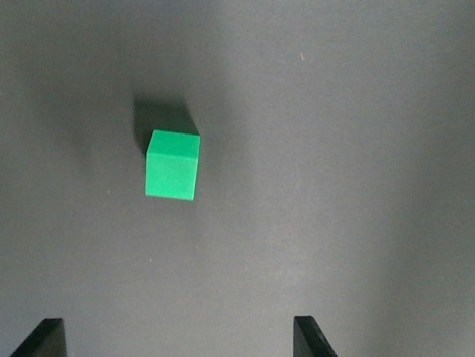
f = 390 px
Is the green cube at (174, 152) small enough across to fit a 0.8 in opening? No.
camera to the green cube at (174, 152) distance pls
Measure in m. 0.265 m.
